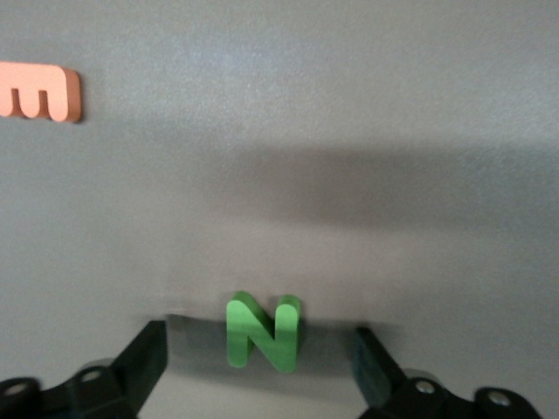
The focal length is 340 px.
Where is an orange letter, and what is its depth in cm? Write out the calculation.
Position in the image: (39, 92)
Edge pixels: (39, 117), (42, 64)
Apparent size = sqrt((42 - 39)**2 + (117 - 64)**2) = 53 px
Physical size ~ 2.0 cm
Distance from the camera = focal length * physical size / apparent size = 340 * 2.0 / 53 = 12.8 cm
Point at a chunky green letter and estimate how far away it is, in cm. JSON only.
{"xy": [263, 332], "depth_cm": 13.9}
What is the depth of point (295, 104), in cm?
12.5
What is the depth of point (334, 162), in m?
0.128
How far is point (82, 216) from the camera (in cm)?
14.6
